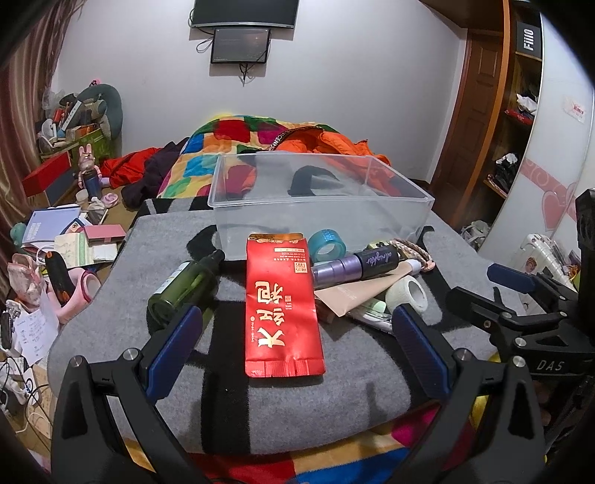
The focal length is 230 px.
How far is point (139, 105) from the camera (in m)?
1.22
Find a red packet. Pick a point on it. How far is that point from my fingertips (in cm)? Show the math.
Where the fingertips would meet: at (297, 299), depth ≈ 13.1 cm
Red packet: at (283, 345), depth ≈ 14.6 cm
Forward = object depth - fingertip depth = 14.6 - 13.1 = 1.5 cm
Right of the fingertips ≈ -0.9 cm
Down from the fingertips ≈ 3.8 cm
Straight-line distance = sqrt(forward^2 + right^2 + down^2) = sqrt(1.5^2 + (-0.9)^2 + 3.8^2) = 4.2 cm
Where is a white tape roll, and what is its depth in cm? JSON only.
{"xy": [405, 291], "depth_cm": 17.7}
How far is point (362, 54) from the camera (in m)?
1.35
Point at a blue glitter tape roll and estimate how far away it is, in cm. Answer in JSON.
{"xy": [325, 237], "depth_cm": 22.9}
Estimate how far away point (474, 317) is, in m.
0.10
